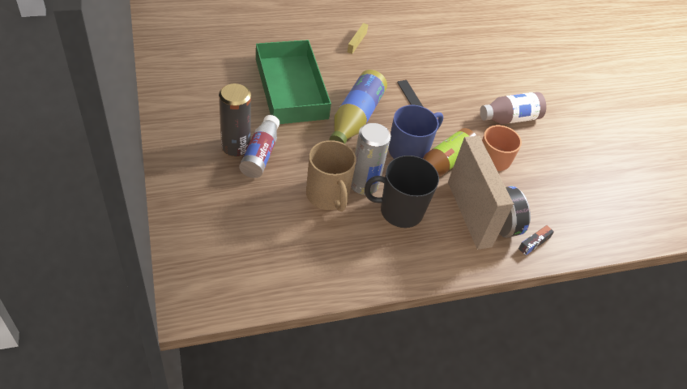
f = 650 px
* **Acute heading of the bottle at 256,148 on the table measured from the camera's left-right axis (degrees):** 77 deg
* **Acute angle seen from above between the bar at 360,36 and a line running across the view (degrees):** 67 deg
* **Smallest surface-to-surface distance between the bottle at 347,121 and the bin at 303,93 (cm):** 1.6 cm
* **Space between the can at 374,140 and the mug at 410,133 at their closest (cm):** 6.0 cm
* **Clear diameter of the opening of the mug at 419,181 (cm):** 8.6 cm
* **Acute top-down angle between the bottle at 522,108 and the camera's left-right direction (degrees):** 17 deg
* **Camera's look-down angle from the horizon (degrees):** 50 deg
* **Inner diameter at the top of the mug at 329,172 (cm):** 7.3 cm
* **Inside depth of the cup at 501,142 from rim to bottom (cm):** 5.1 cm
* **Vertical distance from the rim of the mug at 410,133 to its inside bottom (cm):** 7.3 cm
